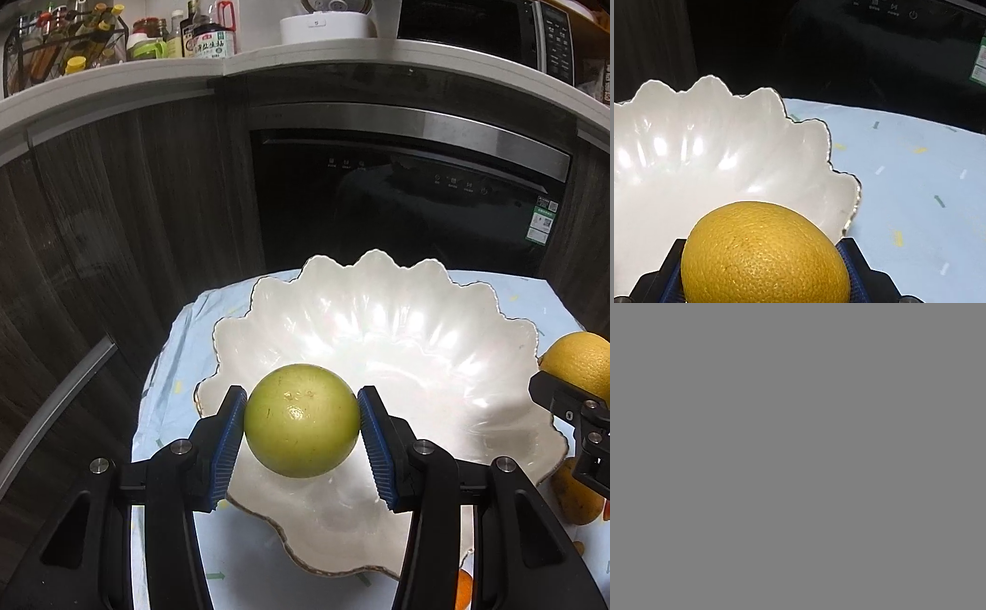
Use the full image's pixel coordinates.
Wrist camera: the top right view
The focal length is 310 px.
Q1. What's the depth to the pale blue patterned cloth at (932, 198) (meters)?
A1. Estimated at 0.272 m.

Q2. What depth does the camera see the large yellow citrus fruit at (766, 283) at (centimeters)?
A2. Around 7.1 cm.

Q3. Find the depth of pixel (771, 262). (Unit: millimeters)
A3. It's roughly 75 mm from the lens.

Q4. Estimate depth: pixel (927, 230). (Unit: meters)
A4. It's 0.248 m away.

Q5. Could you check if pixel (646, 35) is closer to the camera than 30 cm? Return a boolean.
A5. false

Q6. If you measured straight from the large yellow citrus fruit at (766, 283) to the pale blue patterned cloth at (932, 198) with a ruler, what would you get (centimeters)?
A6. approx 24.3 cm

